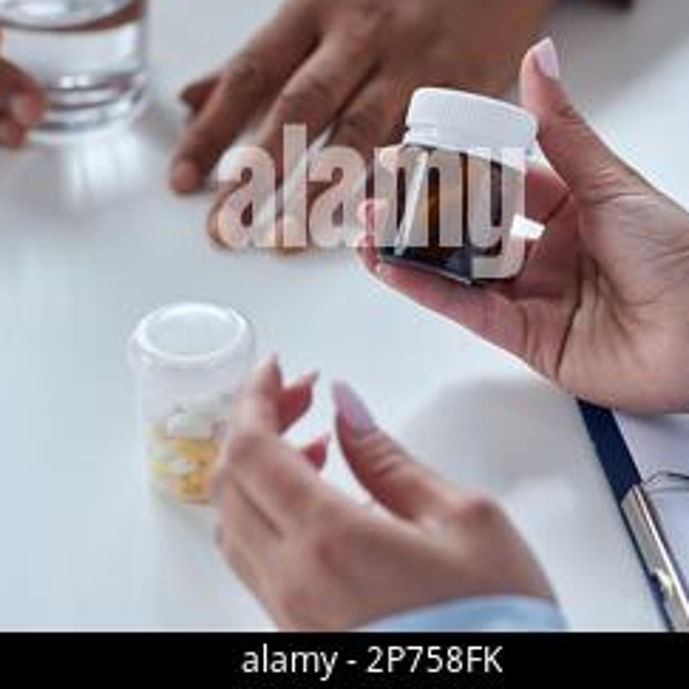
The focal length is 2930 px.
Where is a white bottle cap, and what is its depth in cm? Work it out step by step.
Pixel: (472, 126)
Edge pixels: (409, 111), (534, 140)
Size in pixels = √((534 − 409)² + (140 − 111)²) = 128 px
True size ≈ 4.2 cm
Distance = focal length × true size / size in pixels = 2930 × 4.2 / 128 = 96.1 cm
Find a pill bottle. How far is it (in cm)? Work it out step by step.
Pixel: (188, 389)
Edge pixels: (174, 497), (199, 304)
Size in pixels = √((199 − 174)² + (497 − 304)²) = 195 px
True size ≈ 6.3 cm
Distance = focal length × true size / size in pixels = 2930 × 6.3 / 195 = 94.7 cm
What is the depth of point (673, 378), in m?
0.975
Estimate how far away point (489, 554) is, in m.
0.882
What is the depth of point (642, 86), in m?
1.150
